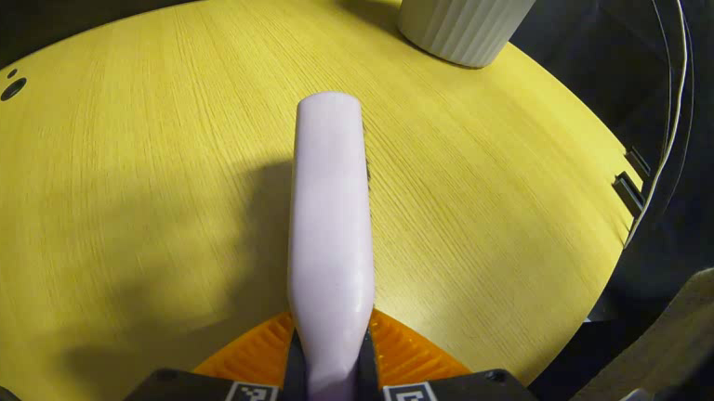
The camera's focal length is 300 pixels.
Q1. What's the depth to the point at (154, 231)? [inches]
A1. 6.6 inches.

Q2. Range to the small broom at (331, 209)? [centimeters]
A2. 12.1 centimeters.

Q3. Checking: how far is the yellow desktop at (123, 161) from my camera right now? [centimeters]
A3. 18.0 centimeters.

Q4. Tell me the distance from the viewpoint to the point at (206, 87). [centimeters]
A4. 24.0 centimeters.

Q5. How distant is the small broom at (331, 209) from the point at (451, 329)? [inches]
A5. 6.0 inches.

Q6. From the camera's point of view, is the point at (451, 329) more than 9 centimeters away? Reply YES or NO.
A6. YES.

